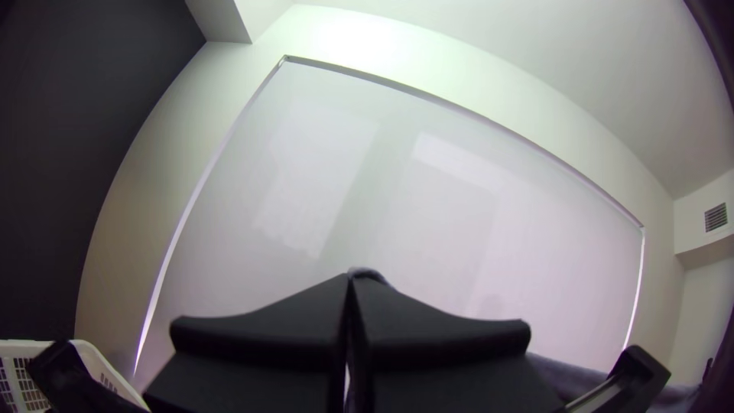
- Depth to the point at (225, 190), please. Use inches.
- 31.4 inches.
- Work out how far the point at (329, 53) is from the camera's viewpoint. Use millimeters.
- I'd estimate 934 millimeters.
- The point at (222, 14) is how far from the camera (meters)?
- It's roughly 0.822 meters from the lens.
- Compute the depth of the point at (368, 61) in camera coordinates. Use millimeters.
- 909 millimeters from the camera.
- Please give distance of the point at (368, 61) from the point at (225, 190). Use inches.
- It's about 28.1 inches.
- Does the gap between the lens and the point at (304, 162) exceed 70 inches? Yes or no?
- No.
